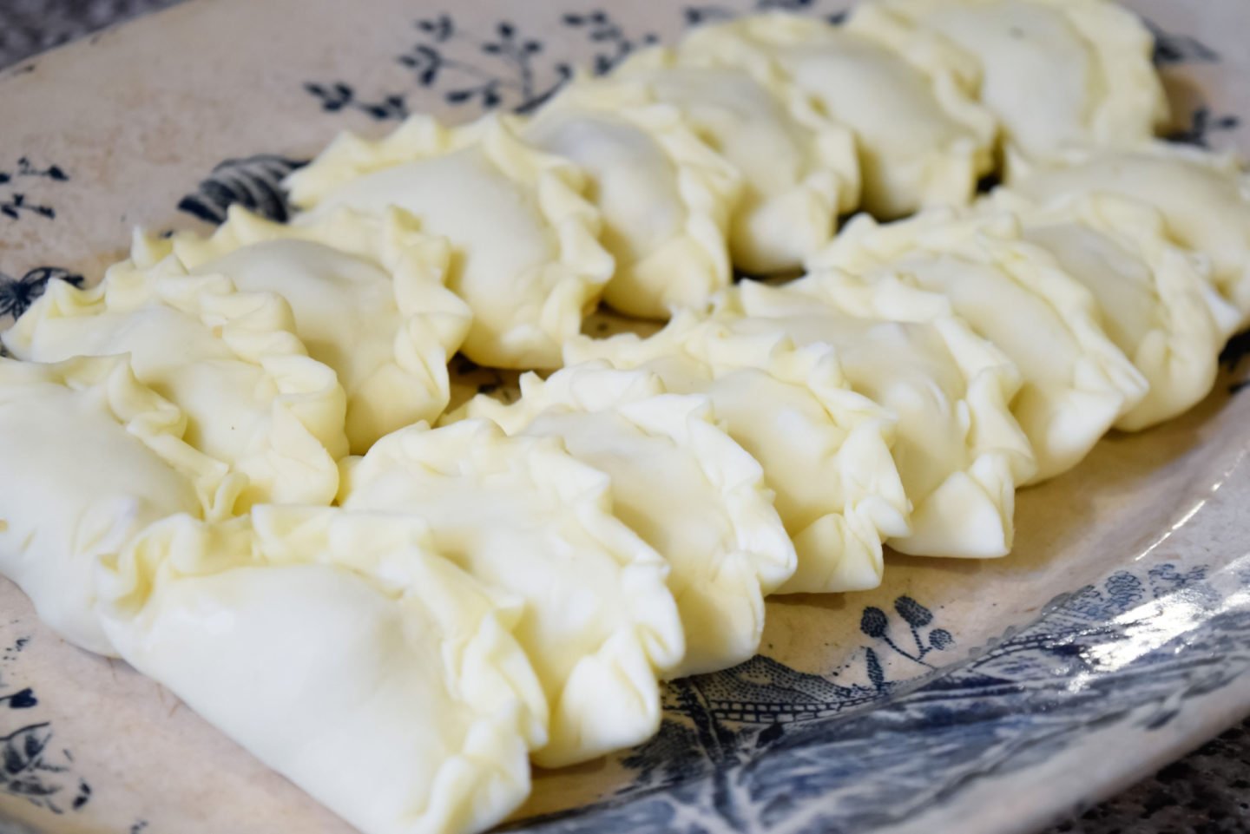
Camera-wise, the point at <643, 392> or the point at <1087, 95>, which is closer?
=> point at <643, 392>
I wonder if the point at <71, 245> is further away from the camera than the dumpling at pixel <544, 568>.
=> Yes.
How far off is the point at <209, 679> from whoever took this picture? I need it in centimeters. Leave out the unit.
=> 37.9
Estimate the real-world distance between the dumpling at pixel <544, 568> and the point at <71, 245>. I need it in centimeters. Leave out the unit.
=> 16.5
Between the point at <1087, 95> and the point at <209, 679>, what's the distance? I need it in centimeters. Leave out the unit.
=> 31.4
